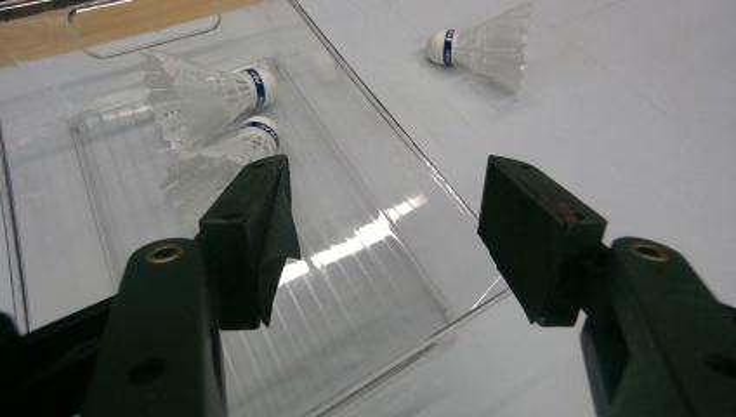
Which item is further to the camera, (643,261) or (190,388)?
(643,261)

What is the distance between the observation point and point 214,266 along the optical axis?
80 millimetres

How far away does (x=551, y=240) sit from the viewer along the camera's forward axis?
8.3 cm

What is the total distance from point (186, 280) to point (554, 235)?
2.95 inches

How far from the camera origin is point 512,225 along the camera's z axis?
98mm

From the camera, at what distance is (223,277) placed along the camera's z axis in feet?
0.267

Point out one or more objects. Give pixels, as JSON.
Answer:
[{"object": "tray", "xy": [382, 252]}]

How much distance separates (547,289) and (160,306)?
78mm

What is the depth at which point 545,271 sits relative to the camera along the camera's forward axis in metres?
0.085

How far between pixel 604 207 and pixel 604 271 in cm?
33.5

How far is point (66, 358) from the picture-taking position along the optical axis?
65mm

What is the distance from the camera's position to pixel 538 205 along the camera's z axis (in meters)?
0.087

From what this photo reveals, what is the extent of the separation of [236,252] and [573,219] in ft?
0.235

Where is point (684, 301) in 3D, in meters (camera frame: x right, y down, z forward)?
(0.053, 0.016, 0.063)

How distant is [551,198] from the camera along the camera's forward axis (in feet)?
0.291

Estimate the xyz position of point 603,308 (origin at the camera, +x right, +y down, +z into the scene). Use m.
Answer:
(0.047, 0.020, 0.076)

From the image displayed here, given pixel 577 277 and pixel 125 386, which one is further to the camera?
pixel 577 277
